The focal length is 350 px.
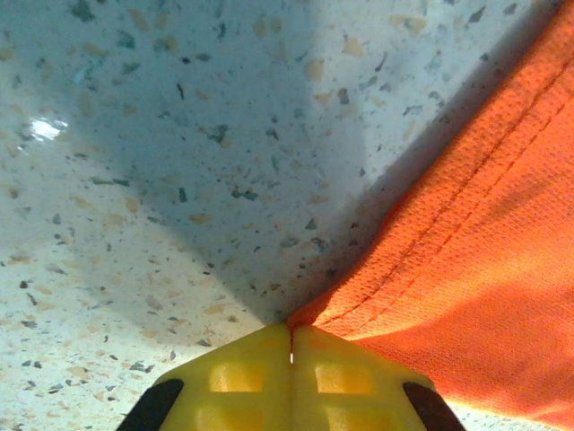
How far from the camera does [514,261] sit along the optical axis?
0.290ft

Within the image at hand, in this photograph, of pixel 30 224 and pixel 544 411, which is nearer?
pixel 30 224

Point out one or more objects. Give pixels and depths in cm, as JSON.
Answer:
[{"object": "t-shirt", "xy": [484, 269], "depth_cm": 8.7}]

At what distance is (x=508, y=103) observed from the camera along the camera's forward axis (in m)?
0.07

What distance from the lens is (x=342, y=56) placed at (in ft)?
0.19

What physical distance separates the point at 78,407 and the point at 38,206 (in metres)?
0.06

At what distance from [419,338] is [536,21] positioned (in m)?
0.08

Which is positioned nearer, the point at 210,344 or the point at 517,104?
the point at 517,104

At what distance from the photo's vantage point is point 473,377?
0.11 metres

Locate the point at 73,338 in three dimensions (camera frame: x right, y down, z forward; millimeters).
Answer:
(-49, 28, 80)

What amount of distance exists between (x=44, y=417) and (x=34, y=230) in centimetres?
6.2

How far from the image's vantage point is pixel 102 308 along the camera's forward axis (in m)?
0.08

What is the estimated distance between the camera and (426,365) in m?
0.10

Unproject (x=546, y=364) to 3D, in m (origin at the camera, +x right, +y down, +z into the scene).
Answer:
(0.088, 0.051, 0.117)

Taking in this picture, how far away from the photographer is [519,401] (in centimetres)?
12.4

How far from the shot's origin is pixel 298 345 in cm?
7.7

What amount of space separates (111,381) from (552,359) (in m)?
0.14
